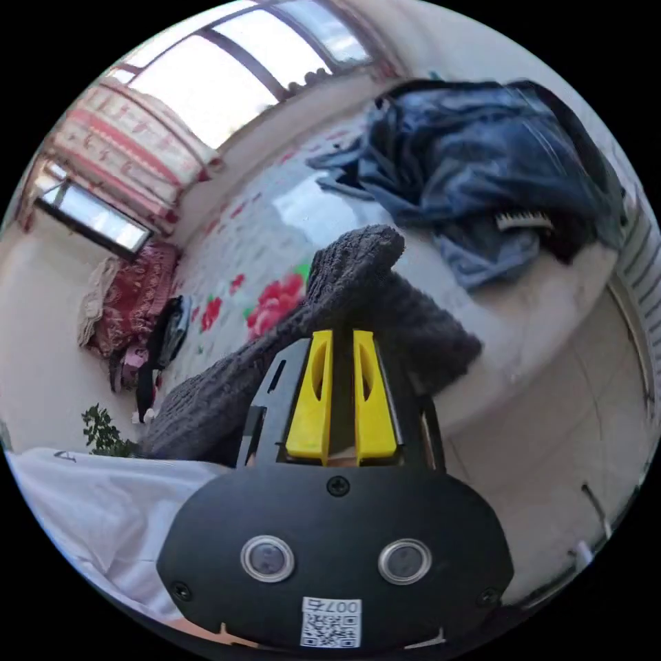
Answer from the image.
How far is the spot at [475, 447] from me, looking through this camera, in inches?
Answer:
About 6.9 inches
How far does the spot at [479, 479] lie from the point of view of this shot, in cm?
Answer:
About 16.0 centimetres
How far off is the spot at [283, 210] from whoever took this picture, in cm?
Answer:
About 59.7 centimetres
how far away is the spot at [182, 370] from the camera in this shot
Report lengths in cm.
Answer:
About 61.4 centimetres
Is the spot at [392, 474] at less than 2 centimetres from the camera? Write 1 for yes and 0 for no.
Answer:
0
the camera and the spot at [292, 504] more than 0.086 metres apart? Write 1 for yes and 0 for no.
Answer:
0
